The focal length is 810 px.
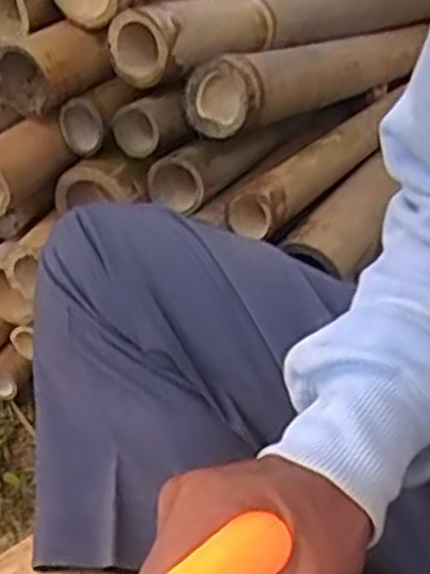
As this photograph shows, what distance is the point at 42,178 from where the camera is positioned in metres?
0.64

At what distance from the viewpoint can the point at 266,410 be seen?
0.50 meters

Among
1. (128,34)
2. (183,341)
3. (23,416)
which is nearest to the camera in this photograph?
(183,341)

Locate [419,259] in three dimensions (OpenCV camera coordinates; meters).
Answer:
(0.102, -0.013, 0.415)

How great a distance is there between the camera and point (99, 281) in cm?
51.8

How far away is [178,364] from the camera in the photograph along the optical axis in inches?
19.59

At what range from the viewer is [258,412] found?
0.50 meters

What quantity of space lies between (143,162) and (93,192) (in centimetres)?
5.1

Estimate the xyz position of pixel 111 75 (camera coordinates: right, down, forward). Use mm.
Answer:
(-84, -170, 657)

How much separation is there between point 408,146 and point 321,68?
348 millimetres

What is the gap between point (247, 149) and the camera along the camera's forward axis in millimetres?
705

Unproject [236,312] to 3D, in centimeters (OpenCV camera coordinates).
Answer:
(1.4, 1.7, 52.4)

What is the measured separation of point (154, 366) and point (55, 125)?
241mm

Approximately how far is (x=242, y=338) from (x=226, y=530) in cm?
20.9

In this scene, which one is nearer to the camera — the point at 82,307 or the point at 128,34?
the point at 82,307

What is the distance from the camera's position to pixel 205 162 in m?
0.65

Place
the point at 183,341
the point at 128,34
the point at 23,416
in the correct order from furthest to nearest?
the point at 23,416 → the point at 128,34 → the point at 183,341

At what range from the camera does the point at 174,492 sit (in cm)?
33.8

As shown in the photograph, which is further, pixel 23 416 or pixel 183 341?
pixel 23 416

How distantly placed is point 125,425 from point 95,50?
0.31 metres

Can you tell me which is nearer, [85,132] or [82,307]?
[82,307]

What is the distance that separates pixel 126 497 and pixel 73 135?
29.8cm

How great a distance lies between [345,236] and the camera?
655mm
